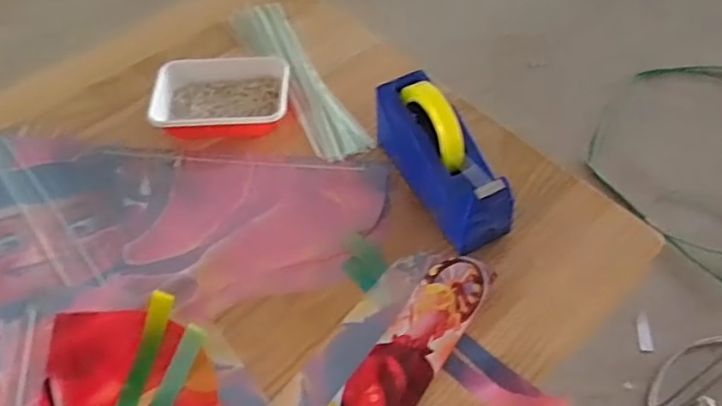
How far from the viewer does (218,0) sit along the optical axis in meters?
0.96

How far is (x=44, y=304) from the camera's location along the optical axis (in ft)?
2.09

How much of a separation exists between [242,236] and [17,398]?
0.847ft

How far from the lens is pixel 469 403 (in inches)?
21.95

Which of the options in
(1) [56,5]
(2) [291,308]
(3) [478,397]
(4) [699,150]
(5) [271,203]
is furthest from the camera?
(1) [56,5]

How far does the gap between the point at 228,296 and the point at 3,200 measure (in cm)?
29.4

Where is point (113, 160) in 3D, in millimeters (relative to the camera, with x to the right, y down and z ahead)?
(-303, -52, 769)

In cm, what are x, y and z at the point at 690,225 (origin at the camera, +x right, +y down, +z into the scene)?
(71.2, 4.9, 122.4)

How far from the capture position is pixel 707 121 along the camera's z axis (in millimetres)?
1378

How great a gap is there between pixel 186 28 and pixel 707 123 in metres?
1.20

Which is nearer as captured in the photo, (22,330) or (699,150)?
(22,330)

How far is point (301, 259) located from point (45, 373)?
0.868 ft

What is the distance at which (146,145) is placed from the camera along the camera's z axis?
791mm

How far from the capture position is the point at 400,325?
0.60m

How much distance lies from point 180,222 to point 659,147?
4.102 feet

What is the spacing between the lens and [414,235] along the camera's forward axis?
2.208ft

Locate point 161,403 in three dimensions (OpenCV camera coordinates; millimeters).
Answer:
(-185, 189, 576)

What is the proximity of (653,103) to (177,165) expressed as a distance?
1.27 metres

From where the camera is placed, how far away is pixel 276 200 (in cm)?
72.1

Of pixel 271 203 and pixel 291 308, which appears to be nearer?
pixel 291 308

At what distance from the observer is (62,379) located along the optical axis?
59.2 cm

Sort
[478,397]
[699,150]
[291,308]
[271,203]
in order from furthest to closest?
[699,150] > [271,203] > [291,308] > [478,397]

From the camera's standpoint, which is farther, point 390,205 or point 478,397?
point 390,205
